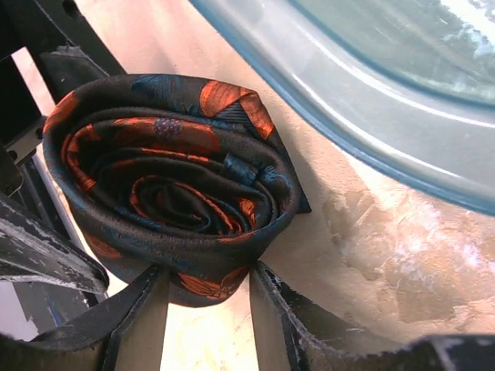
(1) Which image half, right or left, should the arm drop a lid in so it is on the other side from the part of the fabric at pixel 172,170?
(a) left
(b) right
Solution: b
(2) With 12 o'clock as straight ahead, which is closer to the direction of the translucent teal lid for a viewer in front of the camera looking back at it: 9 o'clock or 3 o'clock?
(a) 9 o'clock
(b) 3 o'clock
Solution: a
